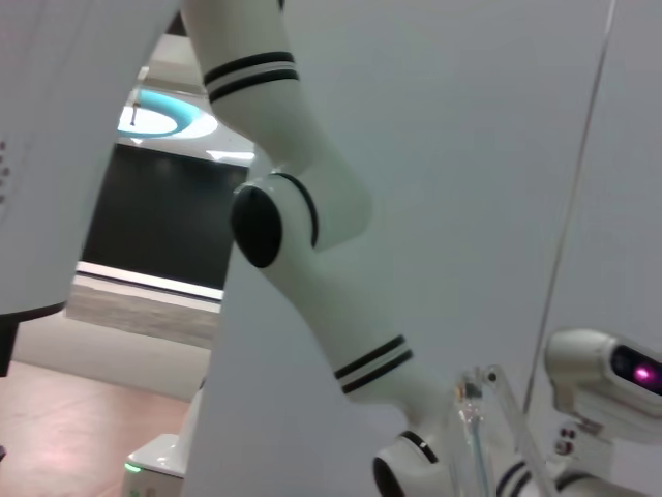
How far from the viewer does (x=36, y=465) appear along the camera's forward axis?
8.077ft

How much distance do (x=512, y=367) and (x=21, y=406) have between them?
297.2cm

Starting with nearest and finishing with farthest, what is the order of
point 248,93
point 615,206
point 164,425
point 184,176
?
point 248,93, point 615,206, point 164,425, point 184,176

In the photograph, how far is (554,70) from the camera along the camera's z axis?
0.694 meters

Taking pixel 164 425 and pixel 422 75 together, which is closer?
pixel 422 75

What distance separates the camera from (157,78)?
4036 mm

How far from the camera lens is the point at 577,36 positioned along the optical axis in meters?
0.690

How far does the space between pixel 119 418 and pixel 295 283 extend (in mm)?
3049

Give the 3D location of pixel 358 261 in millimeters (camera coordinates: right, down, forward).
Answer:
(23, 12, 729)

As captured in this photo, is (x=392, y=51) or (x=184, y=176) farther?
(x=184, y=176)

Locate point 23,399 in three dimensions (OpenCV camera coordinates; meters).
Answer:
(-1.568, 0.736, 3.148)

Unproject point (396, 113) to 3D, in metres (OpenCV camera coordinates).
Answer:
(0.067, -0.159, 0.724)

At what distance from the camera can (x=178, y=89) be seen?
4.029 meters

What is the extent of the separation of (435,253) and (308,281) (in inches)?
12.15

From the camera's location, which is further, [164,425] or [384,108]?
[164,425]

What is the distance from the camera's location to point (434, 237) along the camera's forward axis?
714 millimetres

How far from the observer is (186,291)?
17.925 ft

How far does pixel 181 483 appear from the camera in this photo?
2.054 meters

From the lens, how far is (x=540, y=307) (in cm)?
69.6

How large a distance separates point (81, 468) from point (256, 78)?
2.493 m

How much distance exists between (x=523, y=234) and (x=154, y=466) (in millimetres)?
1762

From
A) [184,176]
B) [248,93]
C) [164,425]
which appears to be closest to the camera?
[248,93]

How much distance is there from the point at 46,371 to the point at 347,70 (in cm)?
351.8
